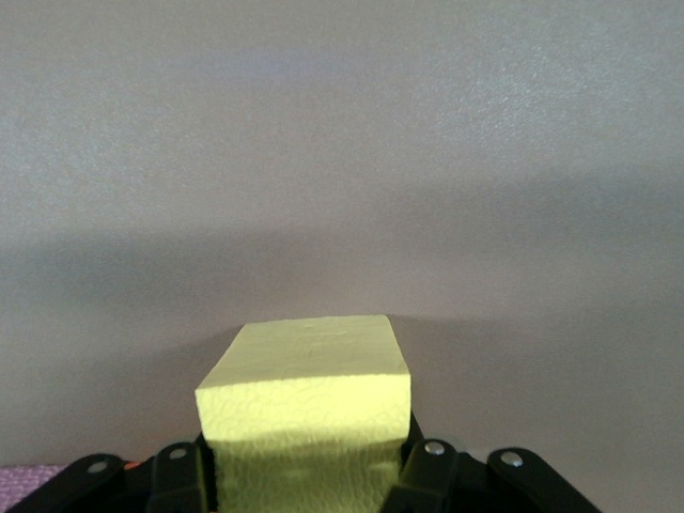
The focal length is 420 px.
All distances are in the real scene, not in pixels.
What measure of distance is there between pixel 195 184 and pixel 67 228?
0.185ft

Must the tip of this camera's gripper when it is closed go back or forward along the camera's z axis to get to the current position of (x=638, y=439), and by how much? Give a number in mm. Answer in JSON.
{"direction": "forward", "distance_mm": 22}

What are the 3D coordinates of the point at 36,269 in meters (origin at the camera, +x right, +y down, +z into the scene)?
(-0.128, 0.005, 0.170)

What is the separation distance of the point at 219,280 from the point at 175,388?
0.176 ft

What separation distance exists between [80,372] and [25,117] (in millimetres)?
107

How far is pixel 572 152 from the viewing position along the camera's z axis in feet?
0.53

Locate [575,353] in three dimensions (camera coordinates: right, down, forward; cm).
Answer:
(10.0, 4.1, 17.8)

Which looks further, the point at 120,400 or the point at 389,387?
the point at 120,400

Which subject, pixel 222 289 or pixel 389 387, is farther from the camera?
pixel 222 289

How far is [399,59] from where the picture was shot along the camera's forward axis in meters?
0.16

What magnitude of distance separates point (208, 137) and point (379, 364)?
0.11 m

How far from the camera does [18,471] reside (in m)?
0.18

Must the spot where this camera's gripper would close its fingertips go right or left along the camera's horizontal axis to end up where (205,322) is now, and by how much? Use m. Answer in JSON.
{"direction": "left", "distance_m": 0.048}

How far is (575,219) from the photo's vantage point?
0.549 ft

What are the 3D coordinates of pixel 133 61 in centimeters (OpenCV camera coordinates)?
(-8.0, -7.5, 15.6)

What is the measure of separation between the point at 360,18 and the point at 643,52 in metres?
0.11

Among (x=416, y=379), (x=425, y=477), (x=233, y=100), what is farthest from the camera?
(x=416, y=379)

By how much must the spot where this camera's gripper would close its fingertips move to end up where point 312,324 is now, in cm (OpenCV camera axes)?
(-0.2, -3.3, 0.1)

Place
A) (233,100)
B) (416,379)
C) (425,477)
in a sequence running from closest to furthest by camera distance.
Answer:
1. (425,477)
2. (233,100)
3. (416,379)

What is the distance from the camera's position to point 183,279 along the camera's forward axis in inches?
6.73

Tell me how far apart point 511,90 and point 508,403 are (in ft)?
0.43

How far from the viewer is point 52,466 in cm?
18.7

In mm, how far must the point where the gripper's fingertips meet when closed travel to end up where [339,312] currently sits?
39

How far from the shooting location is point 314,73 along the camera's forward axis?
0.16 meters

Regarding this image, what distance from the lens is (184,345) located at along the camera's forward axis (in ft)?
0.58

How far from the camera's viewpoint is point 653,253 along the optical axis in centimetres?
17.0
